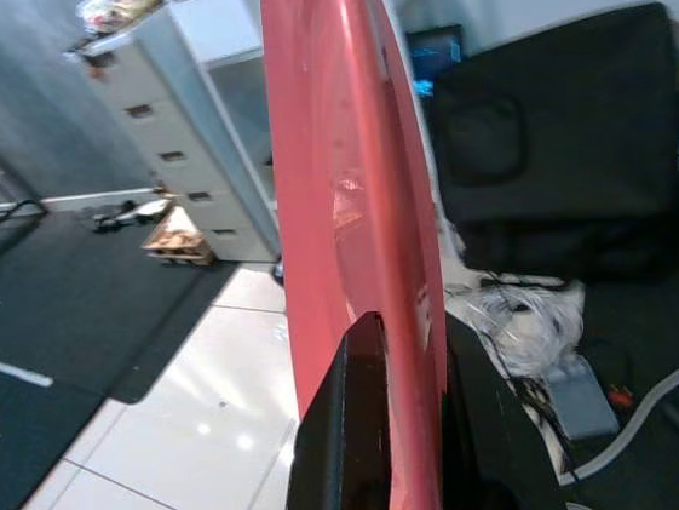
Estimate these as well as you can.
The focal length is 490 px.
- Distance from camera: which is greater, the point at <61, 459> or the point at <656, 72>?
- the point at <61, 459>
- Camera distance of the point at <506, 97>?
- 95.7 cm
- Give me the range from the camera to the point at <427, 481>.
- 7.1 cm
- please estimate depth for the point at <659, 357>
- 88.1 cm
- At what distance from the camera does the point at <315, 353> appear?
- 19.0 cm
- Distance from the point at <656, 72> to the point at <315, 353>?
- 91.8 cm
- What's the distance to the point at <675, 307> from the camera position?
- 93.0 cm
